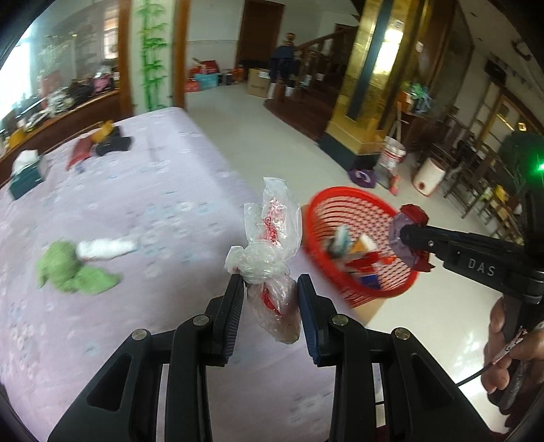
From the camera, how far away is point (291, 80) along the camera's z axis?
258.6cm

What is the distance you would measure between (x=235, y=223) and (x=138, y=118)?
1.849ft

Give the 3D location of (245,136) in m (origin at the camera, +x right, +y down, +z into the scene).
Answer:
(-0.267, -0.940, 2.035)

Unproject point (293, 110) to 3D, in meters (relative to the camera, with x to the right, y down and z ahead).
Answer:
(0.308, -1.545, 2.476)

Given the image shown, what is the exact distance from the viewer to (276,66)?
2.181m

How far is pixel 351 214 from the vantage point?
15.25 inches

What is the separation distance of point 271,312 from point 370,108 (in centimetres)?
187.7

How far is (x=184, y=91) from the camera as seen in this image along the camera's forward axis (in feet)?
2.430

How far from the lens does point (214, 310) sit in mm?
88

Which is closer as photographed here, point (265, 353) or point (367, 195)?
point (265, 353)

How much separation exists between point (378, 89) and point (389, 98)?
0.553 feet

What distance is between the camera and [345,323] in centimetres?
7.4

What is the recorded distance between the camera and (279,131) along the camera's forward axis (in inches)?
87.11

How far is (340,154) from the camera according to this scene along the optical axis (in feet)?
6.170

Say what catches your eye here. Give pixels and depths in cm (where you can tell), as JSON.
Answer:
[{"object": "red bag", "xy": [408, 219], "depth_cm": 16.1}, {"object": "lilac flowered tablecloth", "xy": [136, 190], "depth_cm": 32.1}, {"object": "knotted clear plastic bag", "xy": [272, 238]}, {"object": "tissue box", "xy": [26, 175]}, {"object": "green cloth", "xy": [68, 269]}, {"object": "white spray bottle", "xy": [105, 248], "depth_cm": 21.7}]

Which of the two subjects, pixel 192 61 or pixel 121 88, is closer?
pixel 121 88

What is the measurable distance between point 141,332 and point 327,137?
2.188 meters

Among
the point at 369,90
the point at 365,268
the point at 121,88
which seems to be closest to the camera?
the point at 365,268
